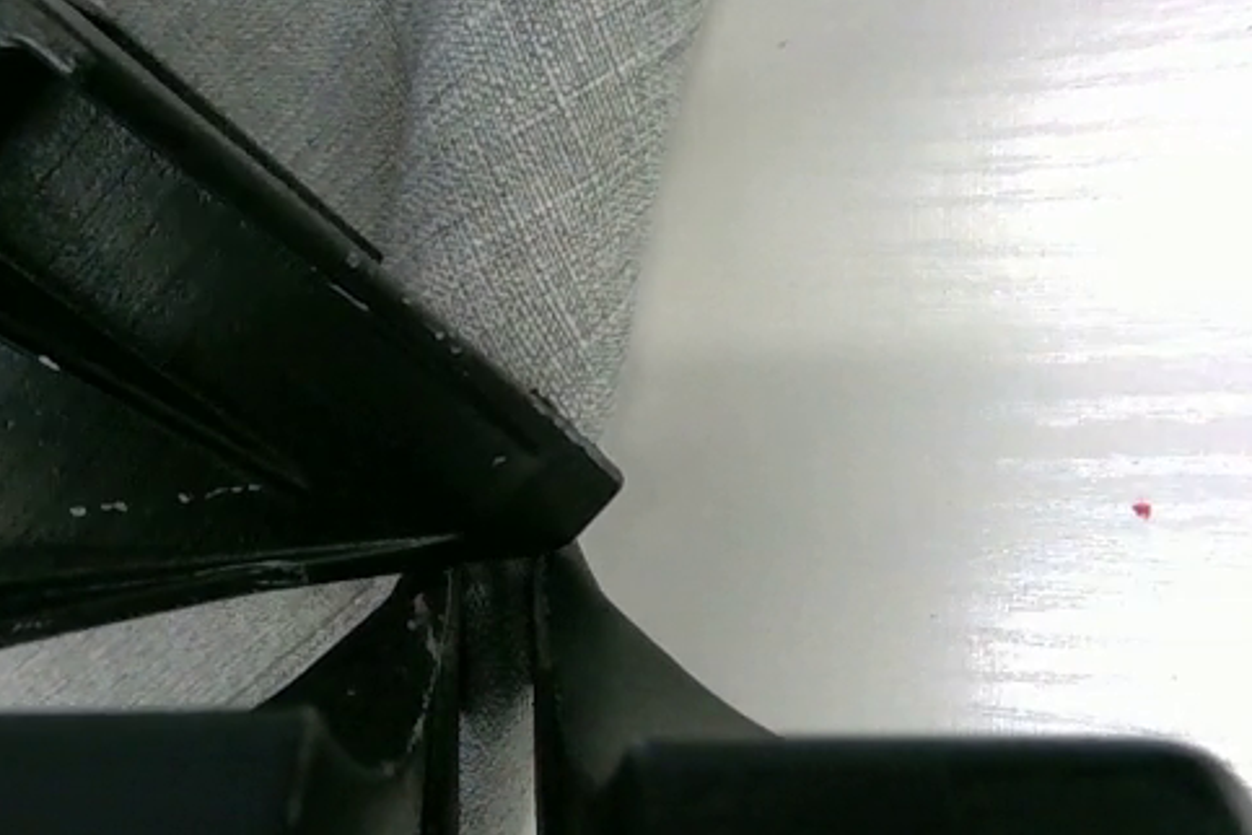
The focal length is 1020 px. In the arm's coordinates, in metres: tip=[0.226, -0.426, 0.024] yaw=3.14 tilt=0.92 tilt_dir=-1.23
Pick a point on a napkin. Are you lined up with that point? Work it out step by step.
Napkin: pixel (418, 42)
Spot straight below the gripper: (533, 523)
Error right in the image ≈ -0.009 m
Error up in the image ≈ 0.071 m
Image right, in the arm's axes = (cos(yaw), sin(yaw)) = (cos(3.14), sin(3.14)) = (-1.000, 0.002)
Image up, in the arm's axes = (-sin(yaw), cos(yaw)) = (-0.002, -1.000)
Move = error right * image right + error up * image up = -0.009 * (-1.000, 0.002) + 0.071 * (-0.002, -1.000) = (0.009, -0.071) m
Target = tip + move = (0.226, -0.426) + (0.009, -0.071) = (0.235, -0.497) m
Length of the move = sqrt(0.009^2 + (-0.071)^2) = 0.072 m
Lined up (within 0.02 m)? 0.072 >= 0.02, so no
